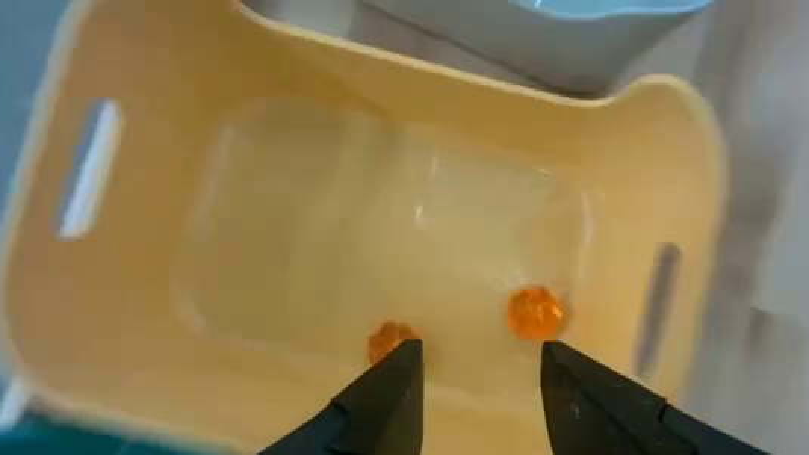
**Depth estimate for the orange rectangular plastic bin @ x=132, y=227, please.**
7.2in, roughly.

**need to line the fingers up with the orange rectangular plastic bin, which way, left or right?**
Left, judging by the image.

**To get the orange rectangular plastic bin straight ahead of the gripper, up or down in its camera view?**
The answer is up.

